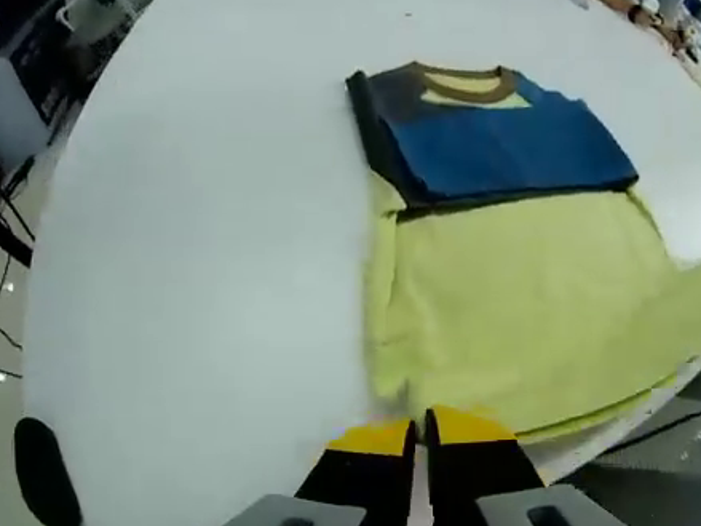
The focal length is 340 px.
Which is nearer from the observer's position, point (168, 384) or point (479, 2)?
point (168, 384)

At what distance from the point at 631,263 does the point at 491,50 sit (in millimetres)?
351

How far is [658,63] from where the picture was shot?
1.821ft

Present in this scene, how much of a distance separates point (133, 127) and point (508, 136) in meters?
0.41

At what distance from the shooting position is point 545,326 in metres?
0.22

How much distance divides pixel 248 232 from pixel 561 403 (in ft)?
0.80

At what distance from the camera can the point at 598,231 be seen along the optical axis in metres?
0.27

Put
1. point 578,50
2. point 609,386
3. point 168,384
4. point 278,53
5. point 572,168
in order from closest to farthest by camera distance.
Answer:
point 609,386 < point 168,384 < point 572,168 < point 278,53 < point 578,50

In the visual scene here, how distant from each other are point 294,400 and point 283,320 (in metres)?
0.05

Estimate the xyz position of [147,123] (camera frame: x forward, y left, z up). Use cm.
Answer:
(30.1, 22.9, 14.7)

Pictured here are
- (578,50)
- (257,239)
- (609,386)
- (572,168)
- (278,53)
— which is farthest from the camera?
(578,50)

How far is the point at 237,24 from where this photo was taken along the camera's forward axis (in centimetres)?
39.0

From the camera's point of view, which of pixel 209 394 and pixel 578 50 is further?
pixel 578 50

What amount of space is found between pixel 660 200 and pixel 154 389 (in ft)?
1.89

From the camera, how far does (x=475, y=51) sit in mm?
383

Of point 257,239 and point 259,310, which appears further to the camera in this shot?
point 257,239

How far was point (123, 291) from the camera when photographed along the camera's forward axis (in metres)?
0.23

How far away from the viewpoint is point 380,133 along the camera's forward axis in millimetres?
276

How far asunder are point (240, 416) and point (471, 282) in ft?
0.62

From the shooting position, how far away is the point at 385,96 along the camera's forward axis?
0.32 meters

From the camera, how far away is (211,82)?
0.33 m

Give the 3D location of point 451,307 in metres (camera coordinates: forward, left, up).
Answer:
(0.231, -0.071, -0.032)

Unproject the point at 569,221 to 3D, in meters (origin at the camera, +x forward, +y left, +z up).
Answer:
(0.270, -0.204, 0.040)
